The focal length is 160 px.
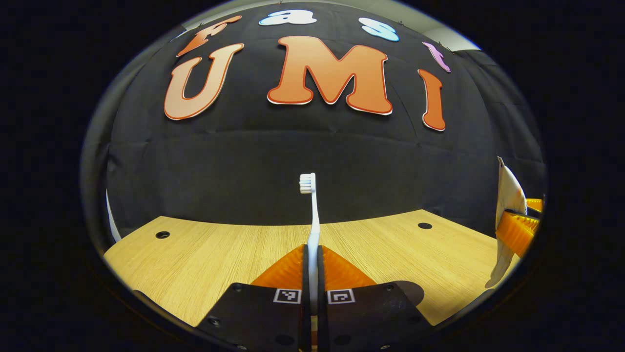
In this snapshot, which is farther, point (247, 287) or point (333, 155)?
point (333, 155)

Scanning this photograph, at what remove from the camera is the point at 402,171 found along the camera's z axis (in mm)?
517

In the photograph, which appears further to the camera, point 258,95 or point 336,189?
point 336,189

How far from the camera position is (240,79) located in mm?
338

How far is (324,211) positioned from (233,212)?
1.021 ft

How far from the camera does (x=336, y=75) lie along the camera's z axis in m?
0.375

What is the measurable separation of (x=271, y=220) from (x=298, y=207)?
0.355 ft

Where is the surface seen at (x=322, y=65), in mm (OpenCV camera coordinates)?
(37, -396, 359)

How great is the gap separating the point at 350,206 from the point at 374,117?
35.3cm

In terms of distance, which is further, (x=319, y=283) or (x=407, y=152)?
(x=407, y=152)

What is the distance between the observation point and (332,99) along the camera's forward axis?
15.79 inches

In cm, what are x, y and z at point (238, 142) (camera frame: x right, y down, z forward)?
(-20.7, -11.9, 40.0)

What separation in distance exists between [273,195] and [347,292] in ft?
1.412

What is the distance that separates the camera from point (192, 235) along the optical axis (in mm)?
364

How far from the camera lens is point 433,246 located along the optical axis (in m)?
0.317

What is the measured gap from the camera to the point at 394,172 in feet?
1.679

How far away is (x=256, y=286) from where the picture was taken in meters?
0.063

